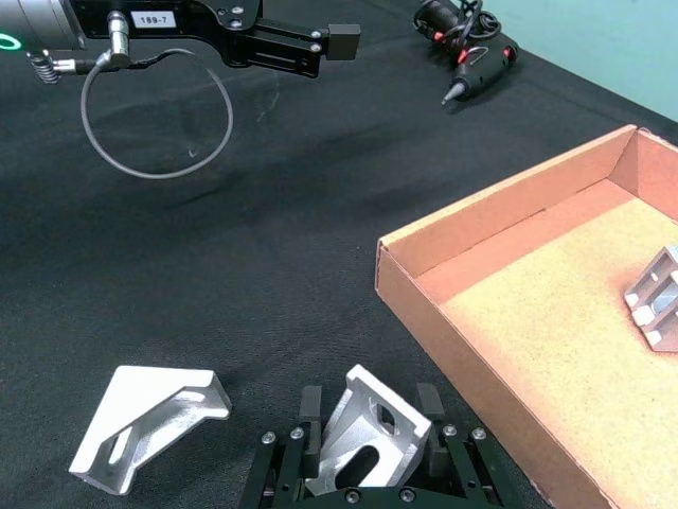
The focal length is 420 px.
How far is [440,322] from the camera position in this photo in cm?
18.1

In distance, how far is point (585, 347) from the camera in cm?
20.6

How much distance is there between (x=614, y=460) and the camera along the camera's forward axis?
17.1 centimetres

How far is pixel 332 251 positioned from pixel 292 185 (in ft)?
0.22

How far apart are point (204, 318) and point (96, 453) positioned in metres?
0.09

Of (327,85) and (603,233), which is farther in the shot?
(327,85)

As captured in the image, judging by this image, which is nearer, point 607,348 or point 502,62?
point 607,348

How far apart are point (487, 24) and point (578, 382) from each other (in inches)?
12.43

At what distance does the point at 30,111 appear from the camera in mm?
344

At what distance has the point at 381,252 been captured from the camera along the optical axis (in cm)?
20.2

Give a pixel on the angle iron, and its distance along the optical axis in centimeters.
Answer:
(344,435), 17.3 centimeters

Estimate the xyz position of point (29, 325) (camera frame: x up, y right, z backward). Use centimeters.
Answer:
(-3.6, -16.1, -21.6)

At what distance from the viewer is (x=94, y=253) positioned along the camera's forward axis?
247 millimetres

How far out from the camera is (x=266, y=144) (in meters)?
0.32

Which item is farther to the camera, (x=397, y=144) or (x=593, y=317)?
(x=397, y=144)

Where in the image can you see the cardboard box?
(509, 227)

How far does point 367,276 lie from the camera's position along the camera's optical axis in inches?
9.38

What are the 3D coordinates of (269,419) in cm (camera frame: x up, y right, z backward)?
(-7.3, -3.1, -18.6)

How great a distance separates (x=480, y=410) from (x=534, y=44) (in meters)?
0.73
